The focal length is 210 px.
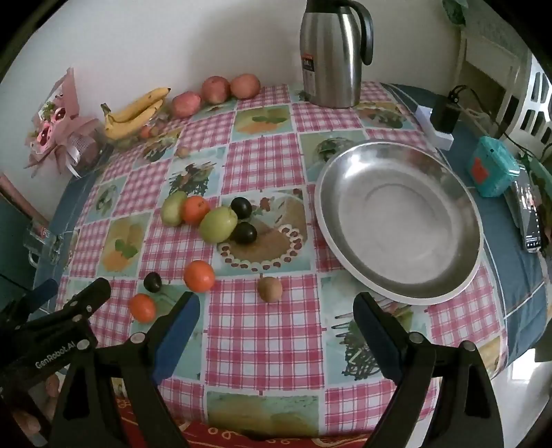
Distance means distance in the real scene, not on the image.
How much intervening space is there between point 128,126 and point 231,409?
24.34 inches

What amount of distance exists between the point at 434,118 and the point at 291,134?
11.22 inches

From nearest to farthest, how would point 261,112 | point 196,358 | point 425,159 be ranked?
point 196,358 < point 425,159 < point 261,112

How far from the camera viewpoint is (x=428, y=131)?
0.295 metres

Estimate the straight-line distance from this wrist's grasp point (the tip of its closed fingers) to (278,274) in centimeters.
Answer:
10.6

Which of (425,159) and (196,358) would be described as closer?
(196,358)

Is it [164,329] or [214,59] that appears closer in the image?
[164,329]

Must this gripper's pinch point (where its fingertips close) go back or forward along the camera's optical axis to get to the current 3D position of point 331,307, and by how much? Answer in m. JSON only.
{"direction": "forward", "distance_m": 0.079}

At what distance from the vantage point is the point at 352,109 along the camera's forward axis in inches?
14.31

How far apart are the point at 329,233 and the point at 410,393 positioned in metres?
0.179

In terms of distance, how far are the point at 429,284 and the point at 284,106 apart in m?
0.421

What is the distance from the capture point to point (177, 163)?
0.362 metres

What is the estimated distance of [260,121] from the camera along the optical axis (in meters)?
0.373

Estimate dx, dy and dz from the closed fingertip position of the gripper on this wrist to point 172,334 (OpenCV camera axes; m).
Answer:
(-0.045, 0.006, -0.053)

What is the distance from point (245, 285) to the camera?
0.236 metres

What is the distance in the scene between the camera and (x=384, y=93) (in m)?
0.389

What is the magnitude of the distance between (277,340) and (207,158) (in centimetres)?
31.8

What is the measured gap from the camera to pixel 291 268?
0.776 ft

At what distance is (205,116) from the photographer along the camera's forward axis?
43.2cm

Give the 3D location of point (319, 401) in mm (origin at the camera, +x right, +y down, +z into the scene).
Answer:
(43, 160, 156)

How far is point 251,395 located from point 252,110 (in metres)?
0.496

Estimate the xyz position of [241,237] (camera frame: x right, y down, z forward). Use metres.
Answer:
(-0.039, 0.001, 0.246)

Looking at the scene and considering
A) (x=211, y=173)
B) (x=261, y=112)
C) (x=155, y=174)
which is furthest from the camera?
(x=261, y=112)

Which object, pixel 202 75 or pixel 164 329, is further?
pixel 202 75

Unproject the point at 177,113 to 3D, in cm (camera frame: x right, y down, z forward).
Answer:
(-24.7, -31.3, 43.0)

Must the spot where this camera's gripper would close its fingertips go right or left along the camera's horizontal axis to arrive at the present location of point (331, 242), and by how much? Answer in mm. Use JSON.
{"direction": "right", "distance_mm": 56}

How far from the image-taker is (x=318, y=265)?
0.765 feet
